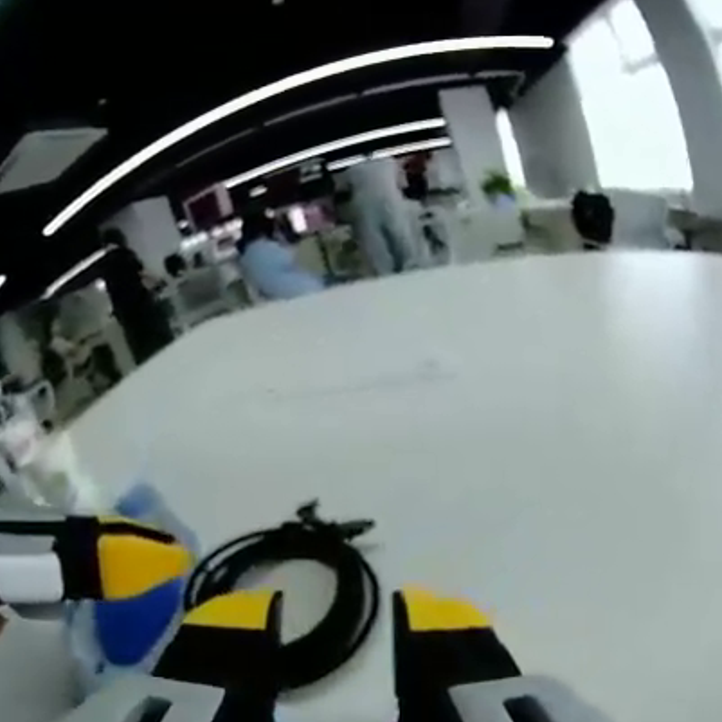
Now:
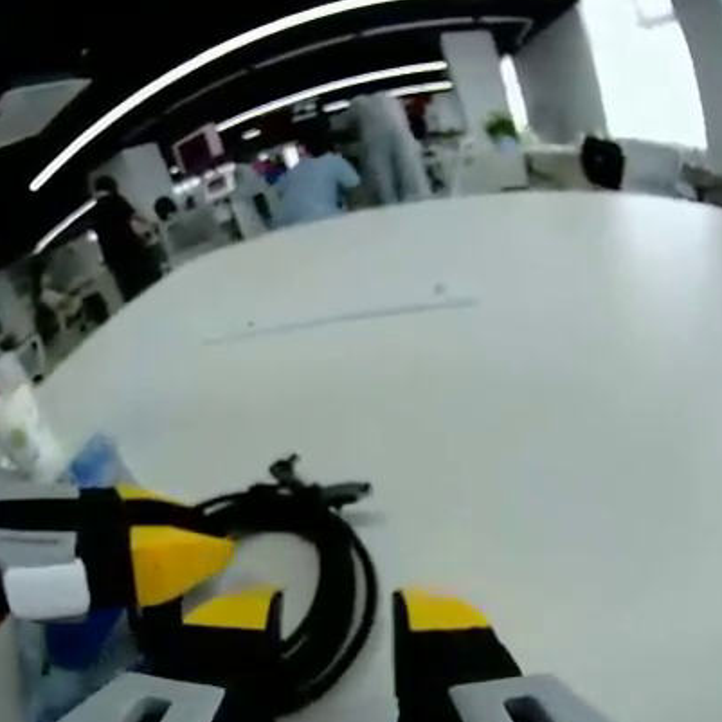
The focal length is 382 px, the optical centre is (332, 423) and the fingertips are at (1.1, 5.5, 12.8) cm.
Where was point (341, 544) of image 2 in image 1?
[354, 569]
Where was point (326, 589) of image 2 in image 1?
[342, 598]
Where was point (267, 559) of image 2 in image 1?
[291, 579]
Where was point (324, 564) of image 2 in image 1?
[341, 584]
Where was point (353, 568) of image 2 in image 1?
[363, 586]
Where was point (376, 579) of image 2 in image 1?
[380, 592]
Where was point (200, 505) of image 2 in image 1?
[237, 539]
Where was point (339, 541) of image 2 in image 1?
[353, 566]
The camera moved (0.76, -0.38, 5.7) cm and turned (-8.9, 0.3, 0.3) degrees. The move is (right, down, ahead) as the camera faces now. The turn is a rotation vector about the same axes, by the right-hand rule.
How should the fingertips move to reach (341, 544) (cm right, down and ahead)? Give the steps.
Match in image 1: (354, 569)
Lens distortion: too large to triangulate
Estimated depth ≈ 15.0 cm
Right of the camera ≈ 0.4 cm
Down from the camera ≈ 4.9 cm
Offset = (right, down, depth) − fingertips = (0.4, 4.9, 15.0) − (1.1, 5.5, 12.8) = (-0.7, -0.6, 2.2) cm
Is that point where the fingertips would close? no
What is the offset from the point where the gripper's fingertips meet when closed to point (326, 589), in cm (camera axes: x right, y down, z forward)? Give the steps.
Match in image 1: (342, 598)
Lens distortion: small
Corrected for the turn = (342, 598) rotated by (8.9, -0.3, -0.3) degrees = (340, 530)
Shift in y = 530 − 589 = -59 px
Pixels from centre = 530 − 423 = 107 px
Depth = (focal length × move down − pixels from centre × move ahead) / shift = (382 × (-0.38) − 107 × 5.7) / (-59) = (-145.16 − 609.9) / (-59) = -755.06 / (-59) = 12.8 cm
Right of the camera ≈ -0.2 cm
Down from the camera ≈ 6.0 cm
Offset = (right, down, depth) − fingertips = (-0.2, 6.0, 12.8) − (1.1, 5.5, 12.8) = (-1.3, 0.5, 0.0) cm
Is that point where the fingertips would close? yes
